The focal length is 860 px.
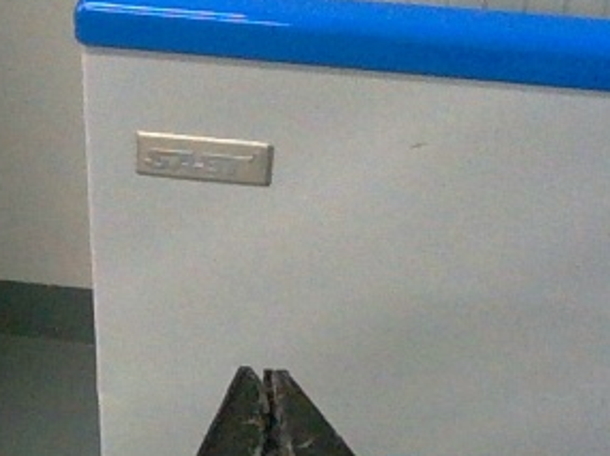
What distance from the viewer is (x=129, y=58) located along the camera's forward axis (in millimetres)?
399

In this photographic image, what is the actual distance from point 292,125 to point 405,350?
5.80 inches

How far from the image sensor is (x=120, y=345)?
492 mm

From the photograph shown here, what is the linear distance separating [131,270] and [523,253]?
0.204m

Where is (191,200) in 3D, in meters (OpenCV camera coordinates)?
(-0.059, -0.014, 0.439)

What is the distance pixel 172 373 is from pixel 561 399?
218 millimetres

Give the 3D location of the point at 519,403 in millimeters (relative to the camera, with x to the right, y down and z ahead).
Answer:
(117, 98, 499)

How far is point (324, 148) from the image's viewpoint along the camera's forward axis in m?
0.422

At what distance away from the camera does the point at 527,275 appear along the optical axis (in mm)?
455

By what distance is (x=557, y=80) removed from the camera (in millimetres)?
398

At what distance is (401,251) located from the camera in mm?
450

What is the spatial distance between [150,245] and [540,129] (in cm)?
20.2

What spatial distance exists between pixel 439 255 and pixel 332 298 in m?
0.061

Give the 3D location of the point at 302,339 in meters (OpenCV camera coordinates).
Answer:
(-0.002, 0.062, 0.482)

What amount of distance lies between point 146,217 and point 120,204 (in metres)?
0.015

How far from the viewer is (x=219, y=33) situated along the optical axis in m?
0.389

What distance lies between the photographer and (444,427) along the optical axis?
510 mm

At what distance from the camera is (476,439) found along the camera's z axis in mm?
515
